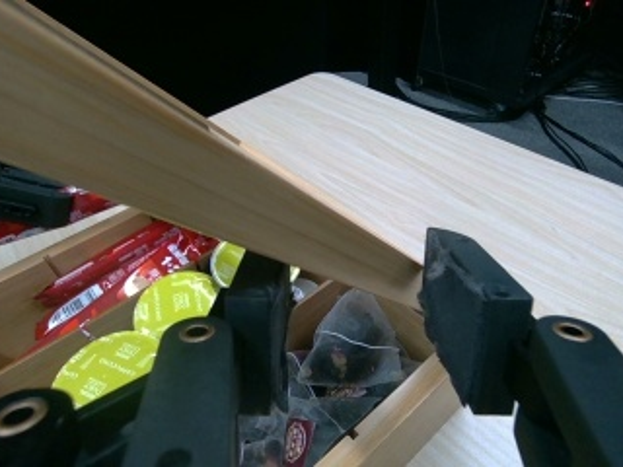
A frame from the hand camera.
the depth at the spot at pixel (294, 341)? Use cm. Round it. around 23 cm
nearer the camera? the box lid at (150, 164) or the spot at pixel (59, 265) the box lid at (150, 164)
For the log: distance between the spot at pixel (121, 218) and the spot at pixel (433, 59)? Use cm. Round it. around 162 cm
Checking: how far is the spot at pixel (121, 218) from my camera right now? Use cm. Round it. around 29 cm
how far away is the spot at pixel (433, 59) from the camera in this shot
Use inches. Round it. around 65 in
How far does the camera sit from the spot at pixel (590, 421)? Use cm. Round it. around 5 cm
